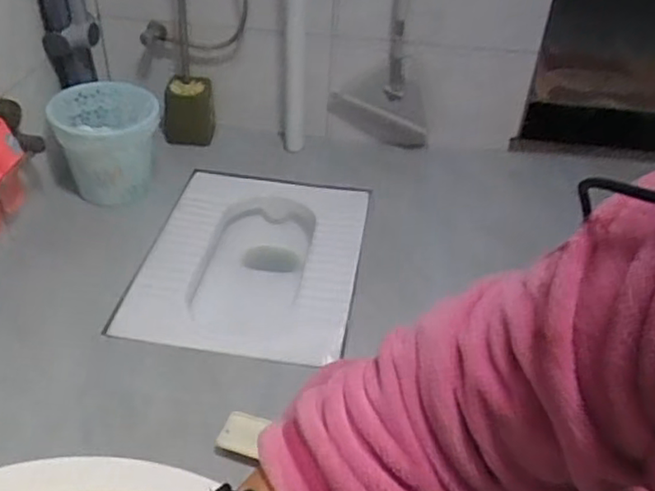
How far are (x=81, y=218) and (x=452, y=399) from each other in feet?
4.023

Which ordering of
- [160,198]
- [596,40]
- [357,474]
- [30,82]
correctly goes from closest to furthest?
[357,474] → [30,82] → [160,198] → [596,40]

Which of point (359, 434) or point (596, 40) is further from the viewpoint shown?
point (596, 40)

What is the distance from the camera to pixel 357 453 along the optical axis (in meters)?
0.363

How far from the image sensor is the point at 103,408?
1055mm

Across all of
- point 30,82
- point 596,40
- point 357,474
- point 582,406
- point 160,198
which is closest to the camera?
point 582,406

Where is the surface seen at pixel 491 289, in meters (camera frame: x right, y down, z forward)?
(0.091, 0.024, 0.365)

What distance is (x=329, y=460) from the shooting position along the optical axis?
361mm

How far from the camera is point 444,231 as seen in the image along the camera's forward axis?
4.872 ft

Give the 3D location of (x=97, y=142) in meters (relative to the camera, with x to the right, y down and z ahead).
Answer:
(-0.471, -0.212, 1.326)

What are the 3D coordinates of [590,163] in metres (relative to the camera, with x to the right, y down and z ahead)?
(0.667, -0.208, 1.686)

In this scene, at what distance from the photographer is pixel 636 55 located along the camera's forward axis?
1839 mm

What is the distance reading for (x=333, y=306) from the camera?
129.6cm

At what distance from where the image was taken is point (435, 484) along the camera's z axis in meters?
0.361

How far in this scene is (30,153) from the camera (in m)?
1.255

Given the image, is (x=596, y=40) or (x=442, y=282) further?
(x=596, y=40)

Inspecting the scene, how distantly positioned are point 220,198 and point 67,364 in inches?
22.08

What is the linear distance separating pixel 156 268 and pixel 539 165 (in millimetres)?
985

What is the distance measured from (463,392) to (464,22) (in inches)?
52.09

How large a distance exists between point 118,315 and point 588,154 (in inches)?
48.50

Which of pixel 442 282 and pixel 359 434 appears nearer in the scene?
pixel 359 434

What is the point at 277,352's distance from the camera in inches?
48.92

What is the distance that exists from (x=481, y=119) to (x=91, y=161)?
949 millimetres
